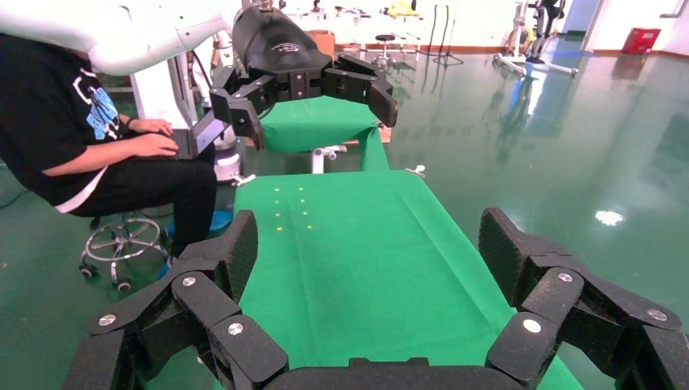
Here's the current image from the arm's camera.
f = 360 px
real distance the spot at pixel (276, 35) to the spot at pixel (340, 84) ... 7.3 centimetres
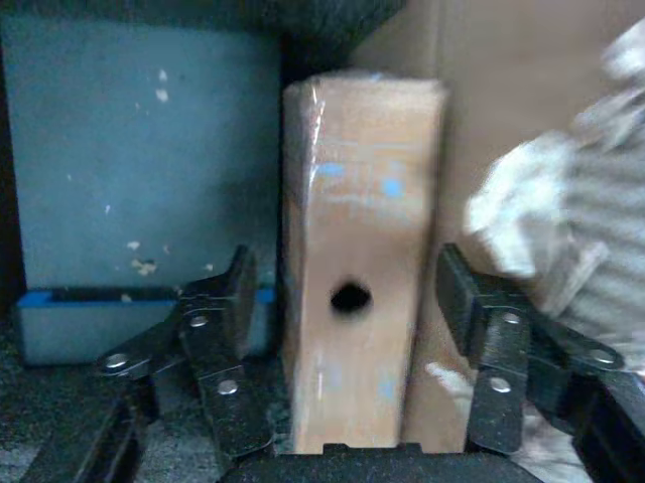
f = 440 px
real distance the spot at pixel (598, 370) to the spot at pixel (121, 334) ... 24.7 centimetres
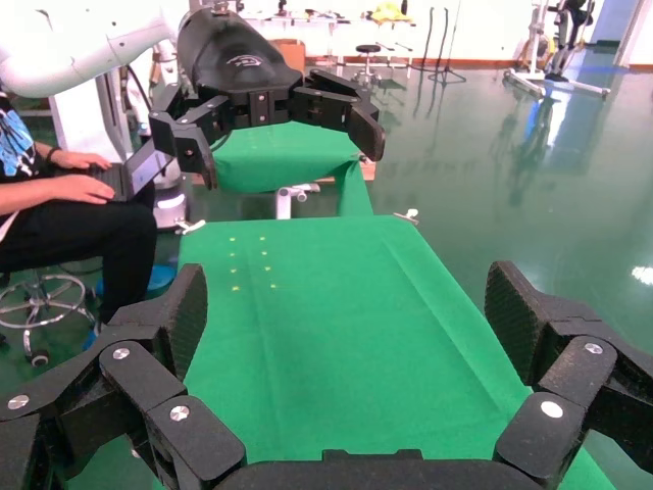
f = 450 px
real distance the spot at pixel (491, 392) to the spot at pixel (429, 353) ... 9.8 centimetres
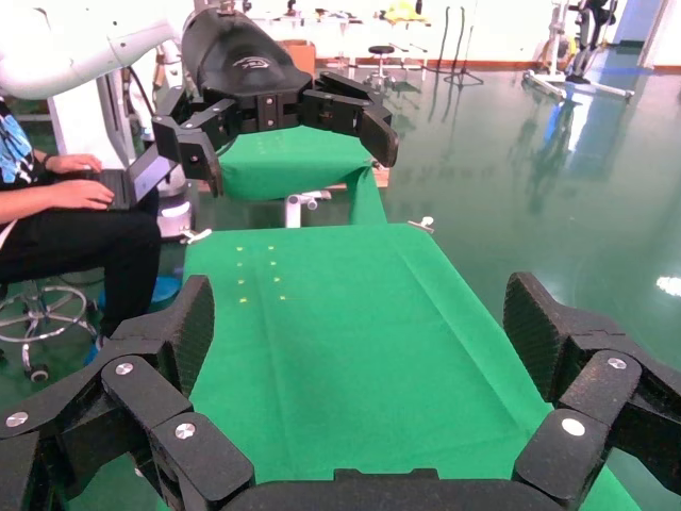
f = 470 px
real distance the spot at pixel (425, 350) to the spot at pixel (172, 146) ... 52.7 centimetres
